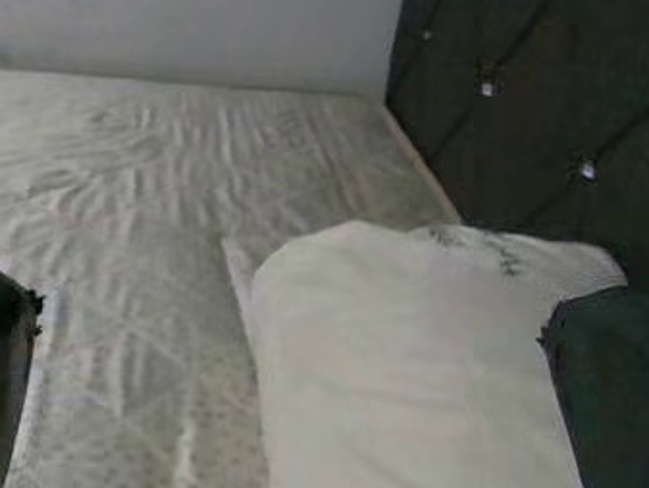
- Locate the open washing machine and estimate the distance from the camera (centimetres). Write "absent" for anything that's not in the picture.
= absent
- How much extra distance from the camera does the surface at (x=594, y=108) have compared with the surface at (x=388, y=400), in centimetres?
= 28.2
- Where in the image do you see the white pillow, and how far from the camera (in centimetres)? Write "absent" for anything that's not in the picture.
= (x=418, y=458), 46.9 centimeters
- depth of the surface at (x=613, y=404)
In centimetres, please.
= 9.4
